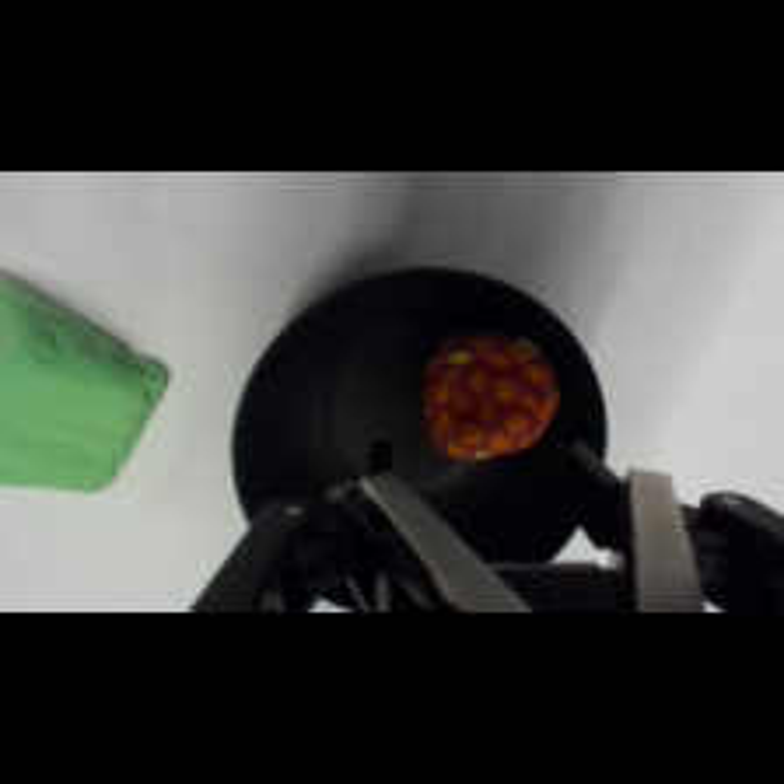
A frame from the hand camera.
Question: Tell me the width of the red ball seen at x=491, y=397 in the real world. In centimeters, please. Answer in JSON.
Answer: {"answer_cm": 6.2}

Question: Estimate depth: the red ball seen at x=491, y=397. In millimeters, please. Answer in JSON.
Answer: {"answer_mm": 192}

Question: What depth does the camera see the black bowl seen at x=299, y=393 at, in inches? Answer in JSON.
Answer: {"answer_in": 8.7}

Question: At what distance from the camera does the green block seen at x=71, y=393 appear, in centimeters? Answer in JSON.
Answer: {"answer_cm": 19.9}

